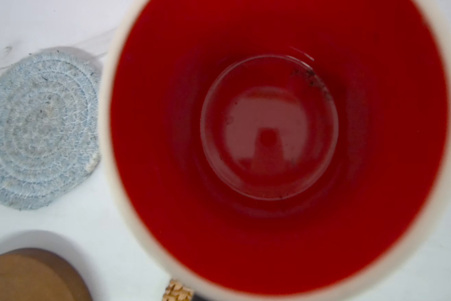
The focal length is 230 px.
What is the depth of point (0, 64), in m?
0.184
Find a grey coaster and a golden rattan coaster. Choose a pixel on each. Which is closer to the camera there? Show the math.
Grey coaster: pixel (33, 144), depth ≈ 16.3 cm
Golden rattan coaster: pixel (177, 296), depth ≈ 14.0 cm
Compare the depths: 14.0 < 16.3
Closer: golden rattan coaster
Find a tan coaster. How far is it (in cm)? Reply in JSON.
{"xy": [24, 292], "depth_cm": 14.1}
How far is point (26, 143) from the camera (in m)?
0.163
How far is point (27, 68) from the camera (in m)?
0.174
